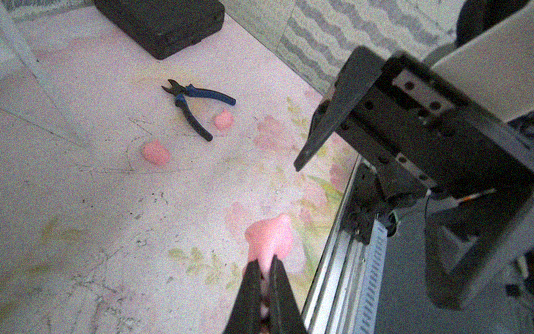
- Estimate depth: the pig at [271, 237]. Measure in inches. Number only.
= 3.7
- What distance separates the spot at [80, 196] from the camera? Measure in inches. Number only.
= 11.2
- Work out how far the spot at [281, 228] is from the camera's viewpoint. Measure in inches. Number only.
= 3.9
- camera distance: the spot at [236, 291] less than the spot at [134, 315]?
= nope
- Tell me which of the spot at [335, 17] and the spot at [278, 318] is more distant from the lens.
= spot at [335, 17]
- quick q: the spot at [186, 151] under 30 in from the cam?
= yep
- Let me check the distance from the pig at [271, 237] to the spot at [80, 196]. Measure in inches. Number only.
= 13.2
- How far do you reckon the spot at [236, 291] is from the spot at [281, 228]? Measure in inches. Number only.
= 10.6
